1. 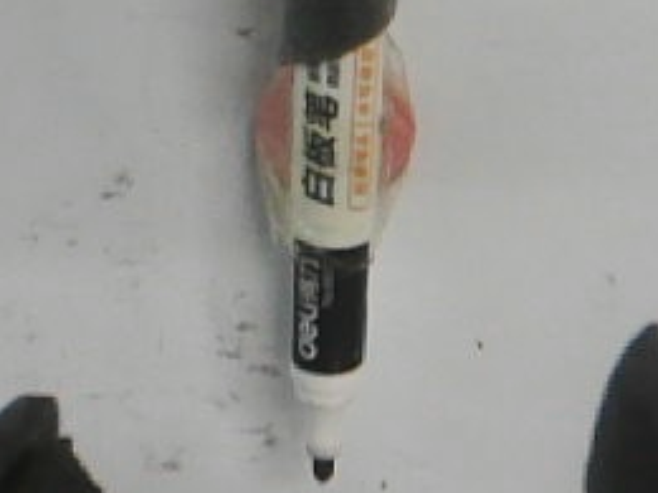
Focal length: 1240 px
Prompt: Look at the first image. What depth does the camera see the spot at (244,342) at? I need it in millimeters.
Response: 261 millimeters.

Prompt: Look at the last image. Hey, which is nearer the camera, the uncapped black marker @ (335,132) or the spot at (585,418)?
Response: The uncapped black marker @ (335,132).

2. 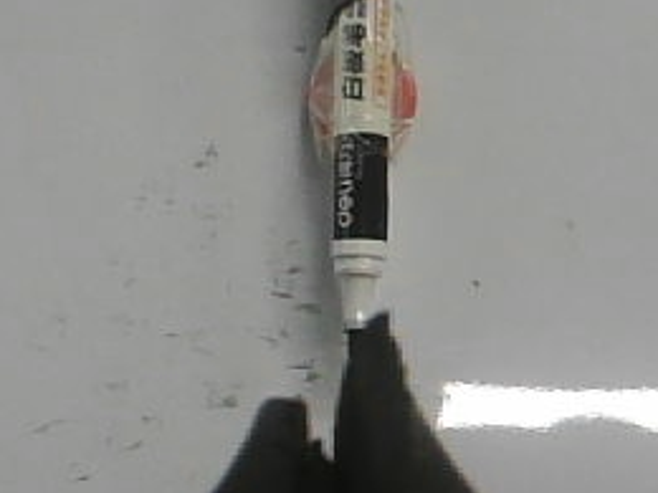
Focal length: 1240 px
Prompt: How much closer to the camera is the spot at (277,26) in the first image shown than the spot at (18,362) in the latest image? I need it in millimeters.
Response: 106 millimeters.

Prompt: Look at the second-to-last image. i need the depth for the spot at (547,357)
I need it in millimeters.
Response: 262 millimeters.

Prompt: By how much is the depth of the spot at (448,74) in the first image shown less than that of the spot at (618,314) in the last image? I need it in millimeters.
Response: 101 millimeters.

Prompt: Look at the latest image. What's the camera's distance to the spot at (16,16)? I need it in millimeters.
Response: 353 millimeters.

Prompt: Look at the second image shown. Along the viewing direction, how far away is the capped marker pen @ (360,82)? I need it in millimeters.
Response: 322 millimeters.

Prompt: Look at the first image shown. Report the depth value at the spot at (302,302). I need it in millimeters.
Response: 231 millimeters.

